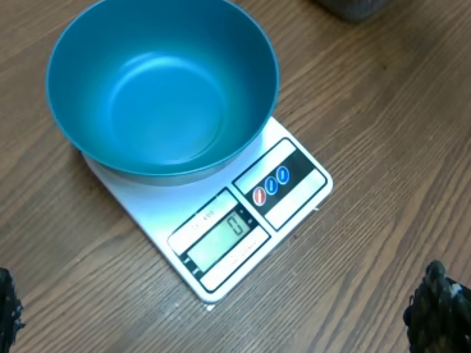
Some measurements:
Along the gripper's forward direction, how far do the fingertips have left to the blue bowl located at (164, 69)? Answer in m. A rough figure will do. 0.30 metres
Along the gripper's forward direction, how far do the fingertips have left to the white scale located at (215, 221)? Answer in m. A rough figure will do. 0.21 metres
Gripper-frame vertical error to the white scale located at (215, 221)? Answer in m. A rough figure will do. 0.13 metres down
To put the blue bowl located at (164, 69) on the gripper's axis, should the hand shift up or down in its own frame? down
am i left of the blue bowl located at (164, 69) no
